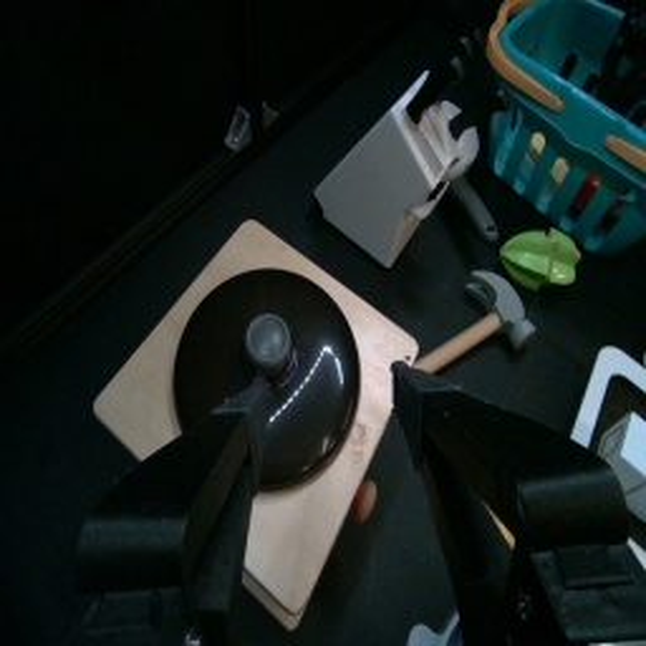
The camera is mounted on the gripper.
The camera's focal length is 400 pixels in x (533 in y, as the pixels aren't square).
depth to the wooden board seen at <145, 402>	24.5 cm
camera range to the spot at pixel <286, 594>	20.7 cm
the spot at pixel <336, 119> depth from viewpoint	58.5 cm
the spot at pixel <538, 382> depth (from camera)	43.4 cm
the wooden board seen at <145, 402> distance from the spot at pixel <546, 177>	51.6 cm
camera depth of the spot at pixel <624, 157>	42.6 cm
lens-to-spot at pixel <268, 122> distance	53.8 cm
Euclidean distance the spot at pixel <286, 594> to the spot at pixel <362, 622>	15.4 cm
